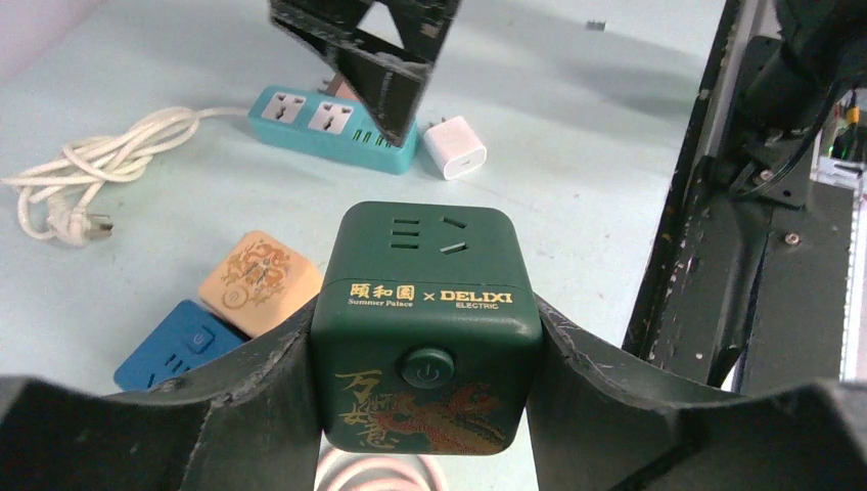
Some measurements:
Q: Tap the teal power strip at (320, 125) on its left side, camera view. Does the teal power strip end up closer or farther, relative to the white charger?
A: closer
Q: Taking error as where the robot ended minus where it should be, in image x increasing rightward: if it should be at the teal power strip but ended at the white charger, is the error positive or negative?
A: positive
